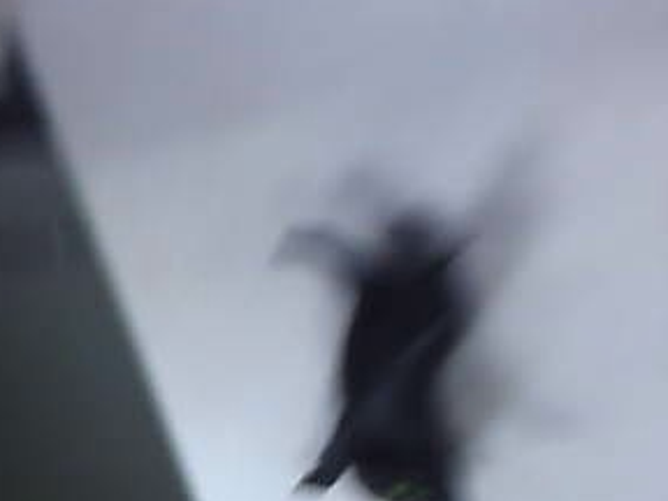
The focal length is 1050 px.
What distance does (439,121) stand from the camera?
0.190m

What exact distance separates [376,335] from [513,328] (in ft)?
0.089

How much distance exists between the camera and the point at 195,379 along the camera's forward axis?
212 mm

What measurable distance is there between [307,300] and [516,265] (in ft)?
0.133

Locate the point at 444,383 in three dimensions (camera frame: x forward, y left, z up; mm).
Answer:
(196, -21, -25)

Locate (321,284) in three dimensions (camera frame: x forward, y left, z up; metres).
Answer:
(0.201, 0.002, -0.006)

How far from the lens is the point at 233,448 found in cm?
21.2

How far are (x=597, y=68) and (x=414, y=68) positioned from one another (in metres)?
0.032

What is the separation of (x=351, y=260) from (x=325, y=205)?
0.037ft

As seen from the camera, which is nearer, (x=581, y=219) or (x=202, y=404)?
(x=581, y=219)

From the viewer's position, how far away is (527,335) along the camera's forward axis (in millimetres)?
190

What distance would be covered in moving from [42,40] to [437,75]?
7.8 cm

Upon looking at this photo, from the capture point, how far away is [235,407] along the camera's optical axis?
0.210 metres

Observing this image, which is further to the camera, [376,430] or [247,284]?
[247,284]

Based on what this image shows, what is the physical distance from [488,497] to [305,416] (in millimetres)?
39

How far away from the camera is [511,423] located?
19.4 centimetres

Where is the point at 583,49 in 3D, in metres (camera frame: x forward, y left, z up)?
(0.181, -0.042, 0.033)

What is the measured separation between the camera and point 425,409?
0.182 m

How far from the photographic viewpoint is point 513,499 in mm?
196

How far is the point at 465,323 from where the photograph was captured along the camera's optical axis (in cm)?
19.3
